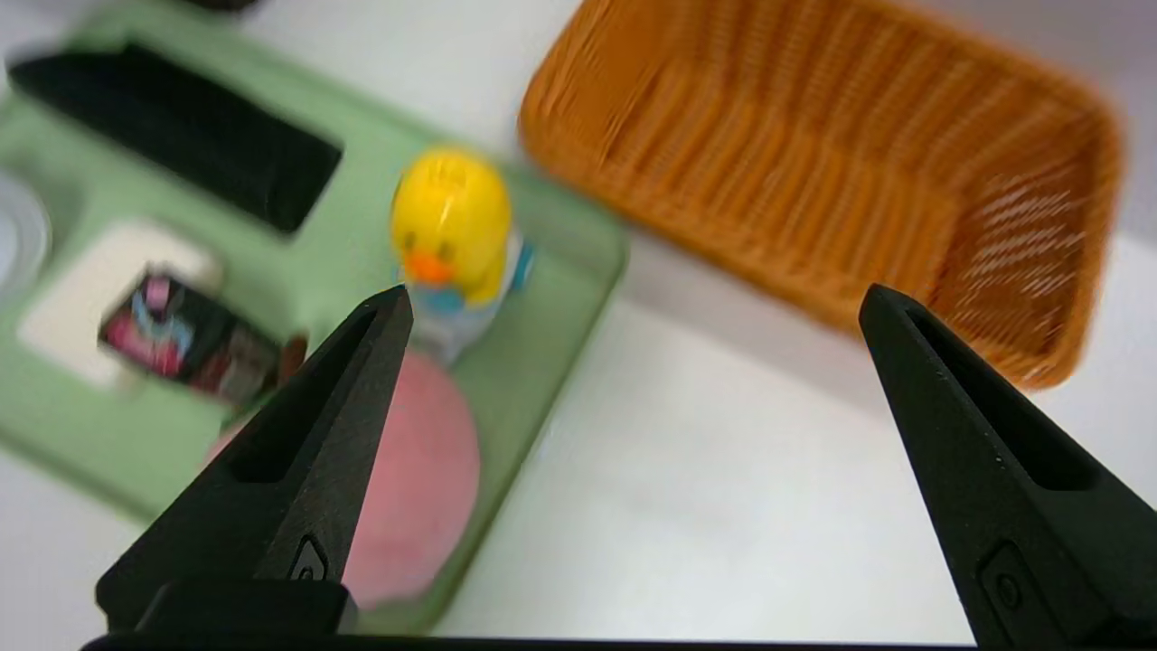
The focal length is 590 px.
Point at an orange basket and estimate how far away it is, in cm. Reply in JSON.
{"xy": [833, 143], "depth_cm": 39.6}
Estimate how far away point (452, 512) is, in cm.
26.0
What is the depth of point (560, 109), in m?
0.303
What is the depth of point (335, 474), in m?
0.088
